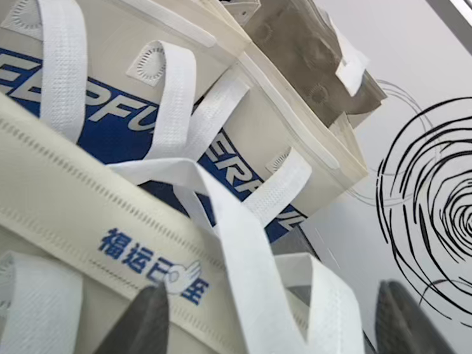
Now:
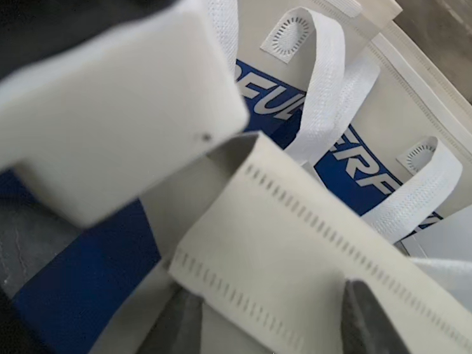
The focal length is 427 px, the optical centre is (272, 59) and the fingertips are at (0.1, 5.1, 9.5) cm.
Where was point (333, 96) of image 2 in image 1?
[185, 114]
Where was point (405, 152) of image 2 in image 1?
[272, 160]
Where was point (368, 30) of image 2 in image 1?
[225, 57]
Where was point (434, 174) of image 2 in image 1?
[284, 177]
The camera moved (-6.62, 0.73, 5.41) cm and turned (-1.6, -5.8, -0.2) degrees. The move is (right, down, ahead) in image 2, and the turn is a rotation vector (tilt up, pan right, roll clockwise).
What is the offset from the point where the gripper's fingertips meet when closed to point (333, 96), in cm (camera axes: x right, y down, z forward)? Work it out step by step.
Match in image 1: (185, 114)
Lens distortion: small
With the camera's turn undone = (185, 114) rotated by (1.6, 5.8, 0.2) degrees = (229, 101)
Disparity in x = 229 − 333 = -104 px
Pixels from centre = 229 − 272 = -43 px
Depth = (focal length × move right − pixels from centre × move ahead) ÷ disparity = (427 × (-6.62) − (-43) × 5.41) ÷ (-104) = (-2826.74 − (-232.63)) ÷ (-104) = -2594.11 ÷ (-104) = 24.9 cm
Right of the camera ≈ 3.6 cm
Down from the camera ≈ 2.0 cm
Offset = (right, down, depth) − fingertips = (3.6, 2.0, 24.9) − (0.1, 5.1, 9.5) = (3.5, -3.1, 15.4) cm
Between the fingers? no
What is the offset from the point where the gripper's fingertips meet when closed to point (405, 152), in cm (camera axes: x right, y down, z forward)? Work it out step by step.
Match in image 1: (272, 160)
Lens distortion: small
With the camera's turn undone = (272, 160) rotated by (1.6, 5.8, 0.2) degrees = (315, 148)
Disparity in x = 315 − 405 = -90 px
Pixels from centre = 315 − 272 = 43 px
Depth = (focal length × move right − pixels from centre × move ahead) ÷ disparity = (427 × (-6.62) − 43 × 5.41) ÷ (-90) = (-2826.74 − 232.63) ÷ (-90) = -3059.37 ÷ (-90) = 34.0 cm
Right of the camera ≈ 10.7 cm
Down from the camera ≈ 7.0 cm
Offset = (right, down, depth) − fingertips = (10.7, 7.0, 34.0) − (0.1, 5.1, 9.5) = (10.6, 1.9, 24.5) cm
Between the fingers? no
